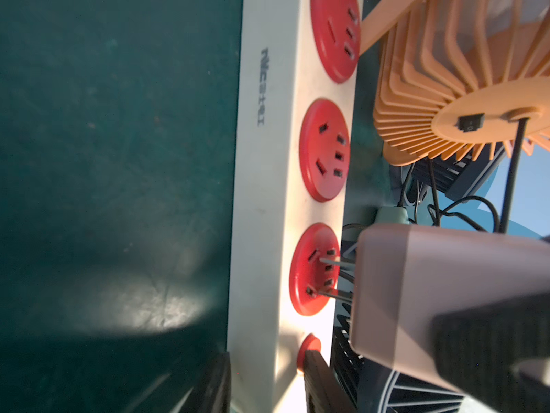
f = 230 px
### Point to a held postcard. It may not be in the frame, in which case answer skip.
skip

